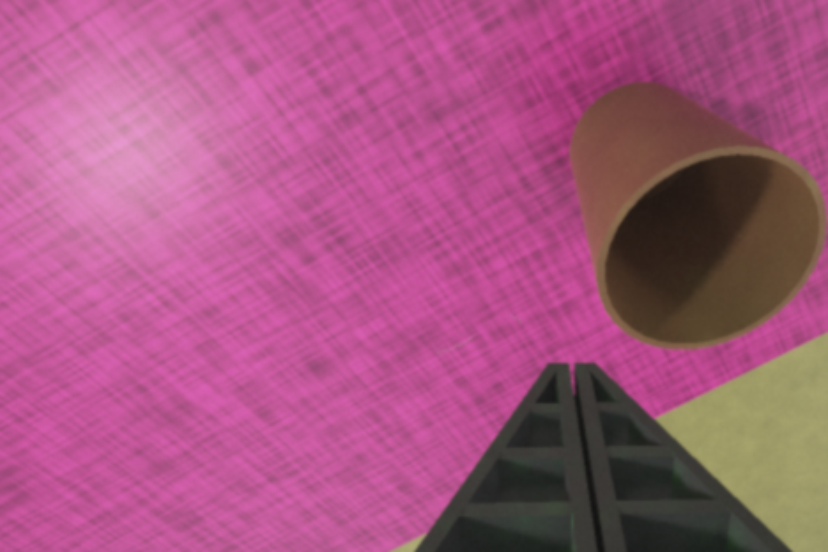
the cup side relative to gripper (left/right) = right
the cup distance from lens (inches) = 13.6
